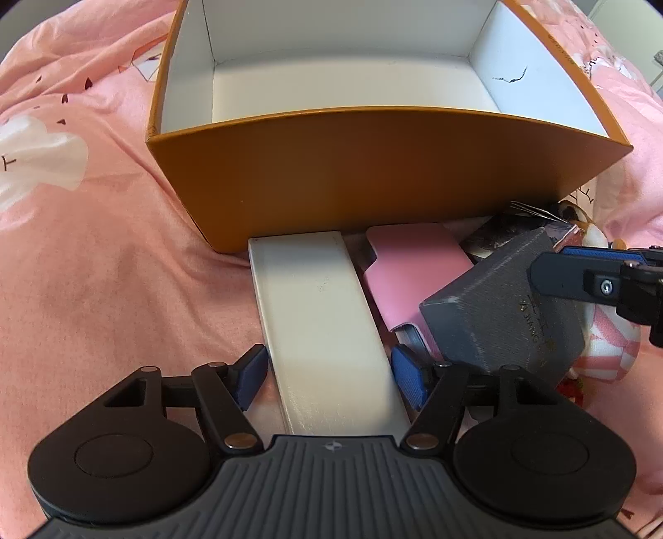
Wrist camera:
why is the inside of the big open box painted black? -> it's not black, it's white
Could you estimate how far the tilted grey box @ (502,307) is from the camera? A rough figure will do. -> 11 centimetres
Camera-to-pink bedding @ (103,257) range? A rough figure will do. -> 13 centimetres
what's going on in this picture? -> a black gripper is reaching toward a long white box beside a big open orange-brown box, a pink case and a dark grey box on pink patterned fabric.
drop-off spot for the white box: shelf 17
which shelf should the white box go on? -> the white box should go on shelf 17.
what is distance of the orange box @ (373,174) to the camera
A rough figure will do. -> 14 centimetres
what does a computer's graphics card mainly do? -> renders images for the screen
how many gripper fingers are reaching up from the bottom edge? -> two
